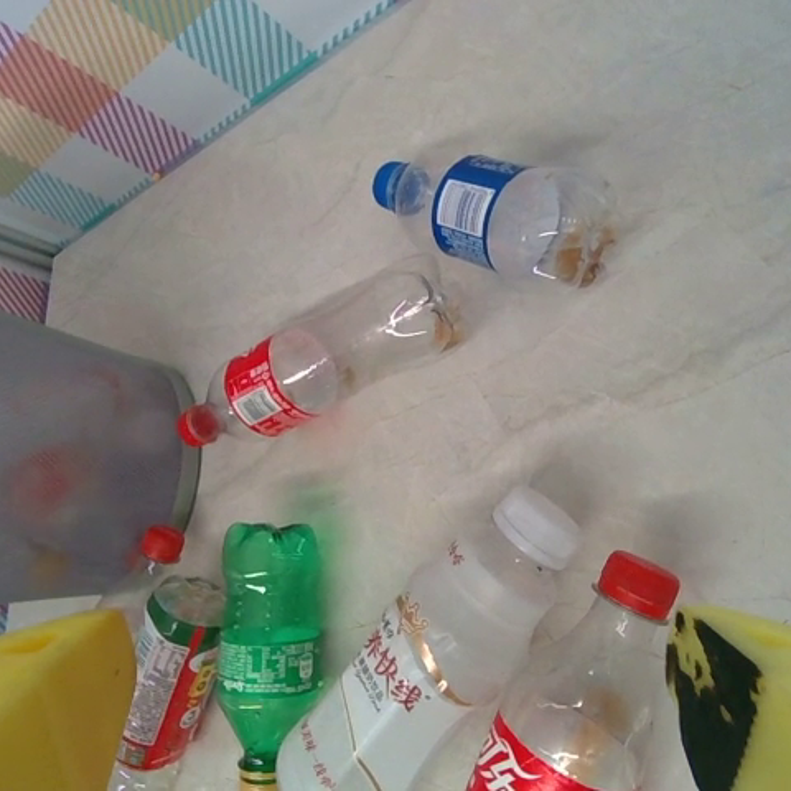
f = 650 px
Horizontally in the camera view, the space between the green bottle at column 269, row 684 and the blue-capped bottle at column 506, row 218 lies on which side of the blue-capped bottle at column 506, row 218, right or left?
left

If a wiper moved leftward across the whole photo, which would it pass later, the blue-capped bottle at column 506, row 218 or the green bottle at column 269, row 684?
the green bottle

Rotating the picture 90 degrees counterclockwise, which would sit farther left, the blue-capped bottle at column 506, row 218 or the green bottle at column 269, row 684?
the blue-capped bottle

